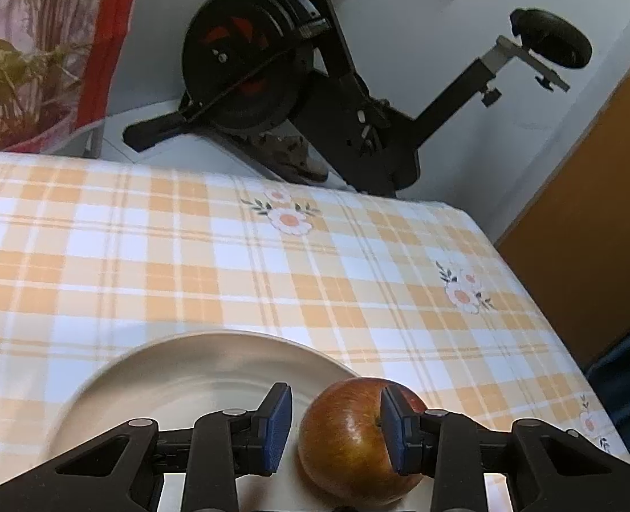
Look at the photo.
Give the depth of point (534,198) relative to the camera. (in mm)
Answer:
It's about 678 mm away.
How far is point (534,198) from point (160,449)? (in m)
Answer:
It's about 0.741 m.
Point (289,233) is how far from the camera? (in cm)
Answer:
Its depth is about 34.6 cm.
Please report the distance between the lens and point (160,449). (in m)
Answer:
Maybe 0.086 m.
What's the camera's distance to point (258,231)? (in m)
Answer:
Around 0.333 m.
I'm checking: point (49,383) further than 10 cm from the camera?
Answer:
Yes.
